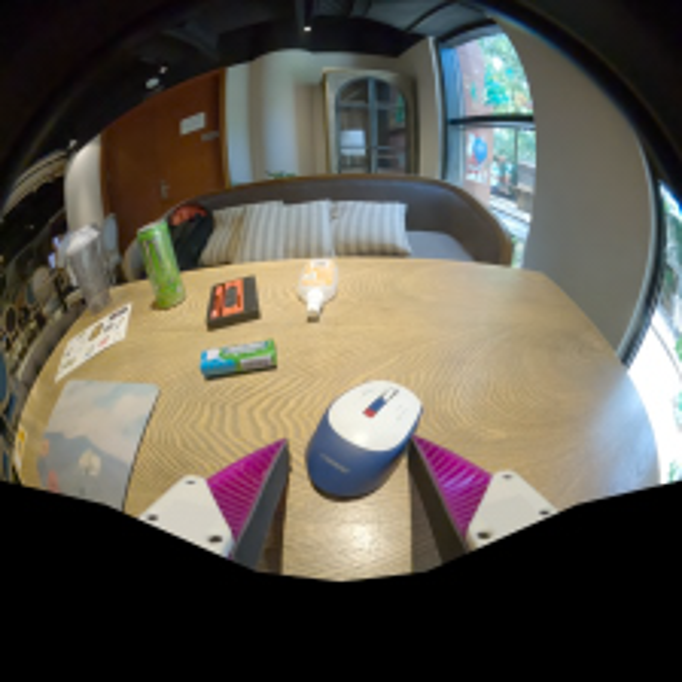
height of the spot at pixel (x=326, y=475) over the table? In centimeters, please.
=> 3.1 cm
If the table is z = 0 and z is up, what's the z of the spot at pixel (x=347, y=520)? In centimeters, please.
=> 0.0 cm
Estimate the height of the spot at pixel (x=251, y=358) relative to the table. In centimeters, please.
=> 1.8 cm
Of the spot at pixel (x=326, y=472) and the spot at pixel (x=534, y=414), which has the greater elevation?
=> the spot at pixel (x=326, y=472)
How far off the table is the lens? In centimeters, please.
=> 19.6 cm
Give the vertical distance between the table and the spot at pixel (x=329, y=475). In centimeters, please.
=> 3.2 cm
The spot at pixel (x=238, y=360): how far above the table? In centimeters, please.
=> 1.8 cm
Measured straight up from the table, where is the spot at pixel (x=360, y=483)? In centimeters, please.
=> 2.8 cm
